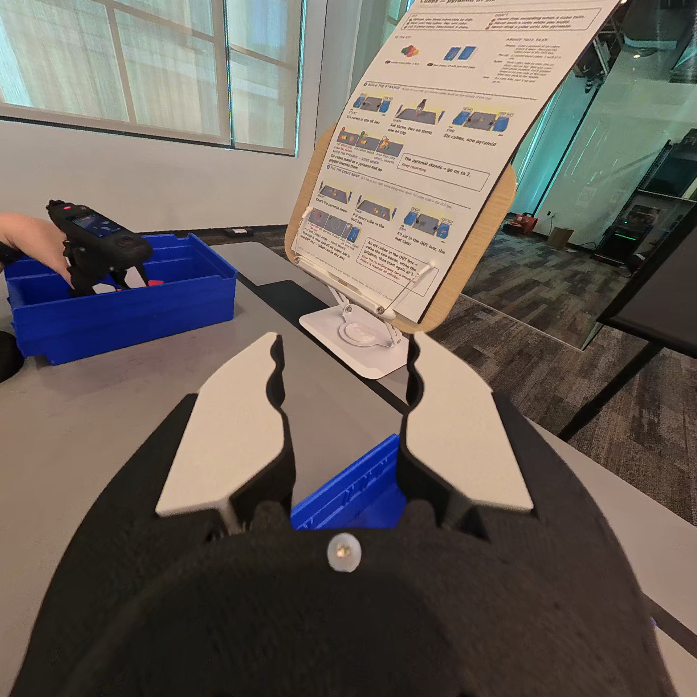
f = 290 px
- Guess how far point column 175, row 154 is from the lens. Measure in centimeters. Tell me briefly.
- 245 cm.
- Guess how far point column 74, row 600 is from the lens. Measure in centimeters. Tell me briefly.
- 5 cm.
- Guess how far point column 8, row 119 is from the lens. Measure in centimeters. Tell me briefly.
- 184 cm.
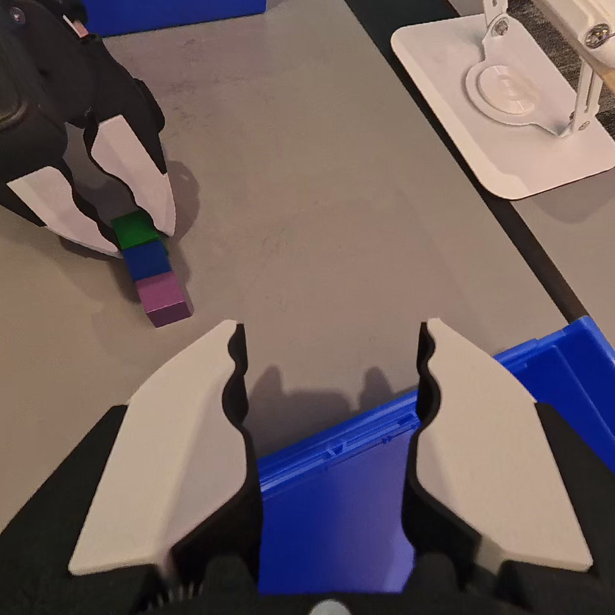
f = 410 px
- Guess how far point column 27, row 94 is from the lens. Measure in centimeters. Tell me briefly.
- 14 cm.
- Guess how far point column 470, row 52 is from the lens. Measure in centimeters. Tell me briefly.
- 44 cm.
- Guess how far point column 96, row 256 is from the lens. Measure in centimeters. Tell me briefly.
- 31 cm.
